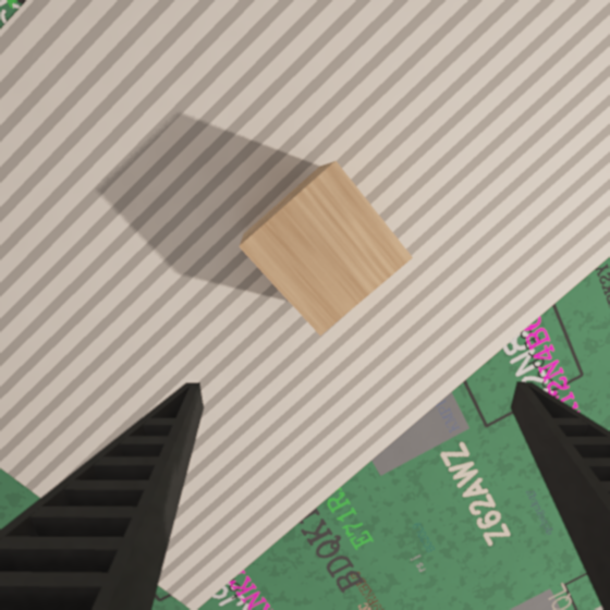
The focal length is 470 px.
Quick check: fingertips to the block at [325, 247], along the approach axis, how far?
8.3 cm
I need the approach-axis distance from the fingertips to point [170, 109].
13.9 cm
up or down in the picture so the gripper points at point [456, 161]
up
